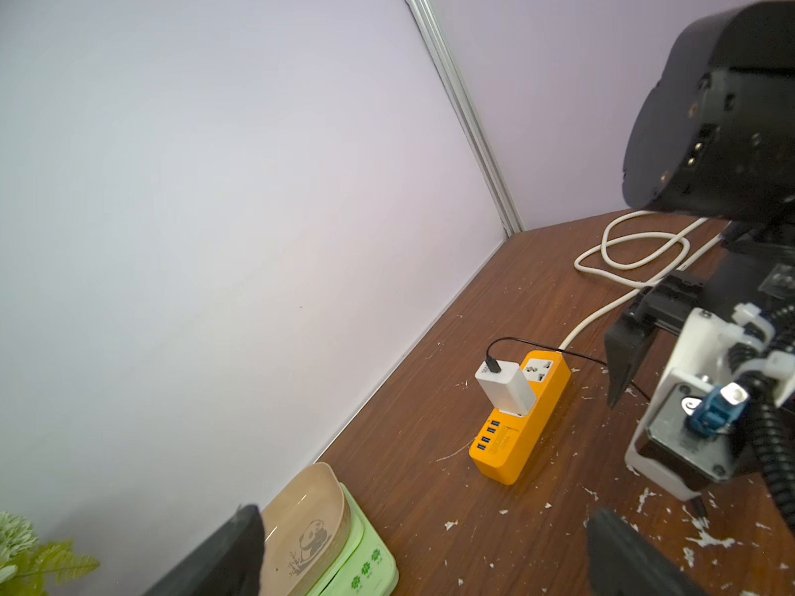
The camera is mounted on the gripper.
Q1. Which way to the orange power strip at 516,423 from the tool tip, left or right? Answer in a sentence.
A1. For alignment with the orange power strip at 516,423, the direction of travel is right.

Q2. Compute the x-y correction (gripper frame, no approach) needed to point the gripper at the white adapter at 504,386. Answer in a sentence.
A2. The alignment correction needed for the white adapter at 504,386 in gripper coordinates is 8.9 cm to the right and 13.1 cm down.

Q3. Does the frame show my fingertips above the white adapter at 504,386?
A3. No.

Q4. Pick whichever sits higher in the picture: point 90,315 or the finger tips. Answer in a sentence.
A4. Point 90,315 is higher in the picture.

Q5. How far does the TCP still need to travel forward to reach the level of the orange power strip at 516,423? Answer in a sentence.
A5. Along the gripper's pointing direction, the orange power strip at 516,423 lies ahead of the fingertips by 21.9 cm.

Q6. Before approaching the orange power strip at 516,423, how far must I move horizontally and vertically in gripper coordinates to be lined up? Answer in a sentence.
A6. To line the gripper up with the orange power strip at 516,423 in its own frame, it should move 10.4 cm to the right and 17.0 cm down.

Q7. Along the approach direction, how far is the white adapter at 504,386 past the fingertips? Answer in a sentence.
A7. The forward distance from the fingertips along the tool axis to the white adapter at 504,386 is 23.1 cm.

